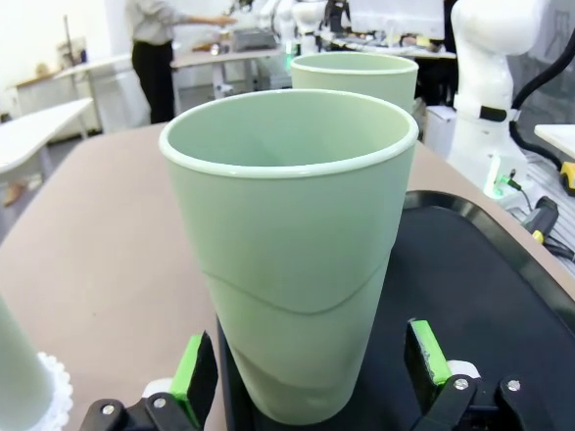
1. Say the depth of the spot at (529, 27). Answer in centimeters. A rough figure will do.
42 centimeters, roughly.
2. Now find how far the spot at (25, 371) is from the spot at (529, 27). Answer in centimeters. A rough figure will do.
roughly 72 centimeters
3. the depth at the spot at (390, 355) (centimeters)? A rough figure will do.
Looks like 21 centimeters.
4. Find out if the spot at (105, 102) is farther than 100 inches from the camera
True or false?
True.
